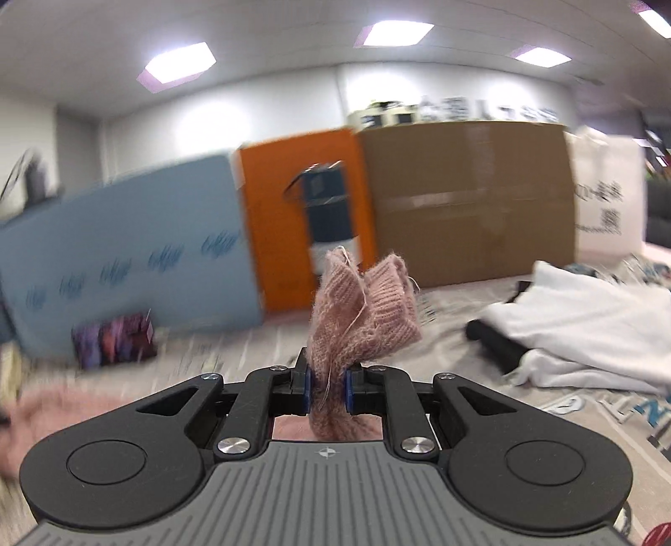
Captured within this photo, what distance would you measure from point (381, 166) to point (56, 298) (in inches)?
22.82

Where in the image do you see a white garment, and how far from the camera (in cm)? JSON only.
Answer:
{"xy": [587, 332], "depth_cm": 22.7}

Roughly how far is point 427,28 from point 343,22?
0.978m

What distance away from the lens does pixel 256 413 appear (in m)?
0.070

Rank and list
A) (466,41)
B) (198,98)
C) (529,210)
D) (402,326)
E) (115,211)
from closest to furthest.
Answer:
(402,326) → (115,211) → (529,210) → (466,41) → (198,98)

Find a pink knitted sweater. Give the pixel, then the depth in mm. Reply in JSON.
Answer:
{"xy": [360, 311], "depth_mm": 113}

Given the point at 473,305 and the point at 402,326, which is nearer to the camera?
the point at 402,326

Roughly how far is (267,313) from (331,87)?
13.295ft

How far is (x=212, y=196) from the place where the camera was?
432 mm

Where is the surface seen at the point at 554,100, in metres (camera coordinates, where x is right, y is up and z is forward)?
(4.013, 3.132, 3.693)

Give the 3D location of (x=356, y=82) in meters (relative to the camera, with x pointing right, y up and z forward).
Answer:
(0.420, 2.629, 3.573)

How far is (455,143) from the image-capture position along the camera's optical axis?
45.6 centimetres

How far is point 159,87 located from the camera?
9.723 ft

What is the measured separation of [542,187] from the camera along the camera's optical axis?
454 millimetres

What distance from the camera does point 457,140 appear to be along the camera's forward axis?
1.489 ft

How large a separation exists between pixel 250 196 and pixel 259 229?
0.057 m

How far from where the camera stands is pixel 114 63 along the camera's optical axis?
78.19 inches

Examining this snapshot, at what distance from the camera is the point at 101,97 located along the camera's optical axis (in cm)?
253.5

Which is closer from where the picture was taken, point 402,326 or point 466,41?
point 402,326
